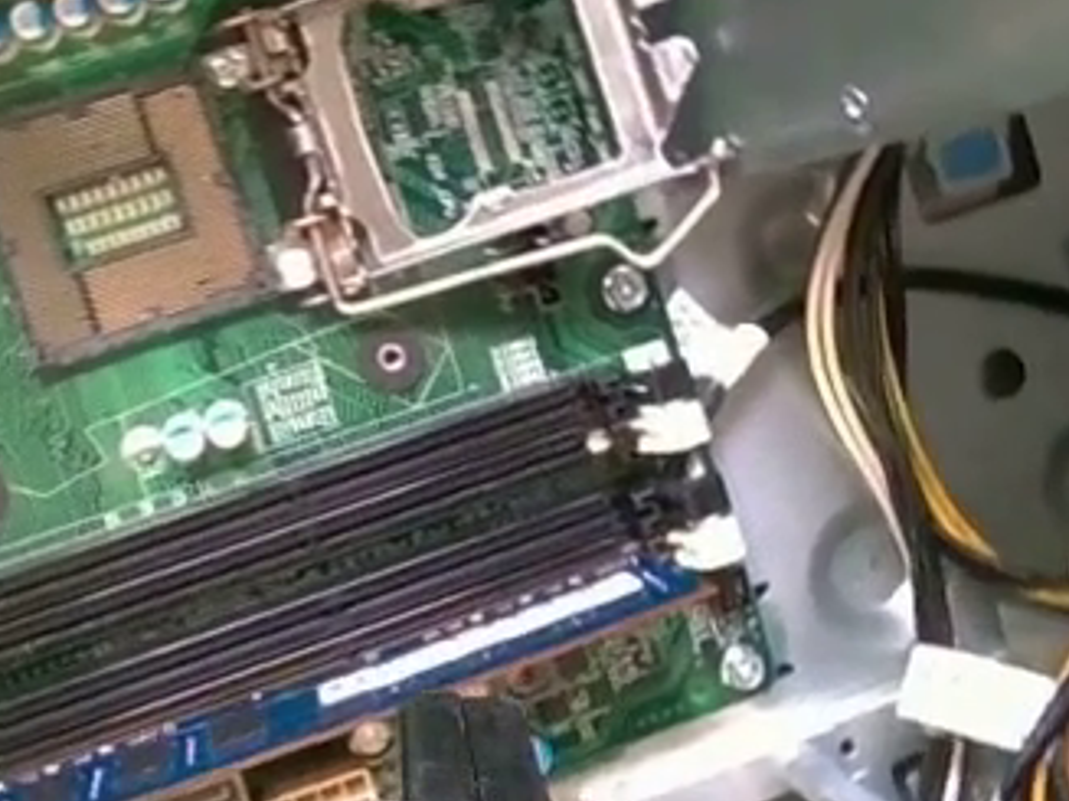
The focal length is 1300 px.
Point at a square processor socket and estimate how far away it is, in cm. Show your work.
Location: (112, 201)
Endpoints: (78, 103), (157, 331)
Size in pixels = √((157 - 78)² + (331 - 103)²) = 241 px
Actual size ≈ 4.0 cm
Distance from the camera = focal length · actual size / size in pixels = 1300 · 4.0 / 241 = 21.6 cm
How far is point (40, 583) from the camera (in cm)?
21.4
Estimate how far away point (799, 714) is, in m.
0.246
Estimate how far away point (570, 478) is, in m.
0.225
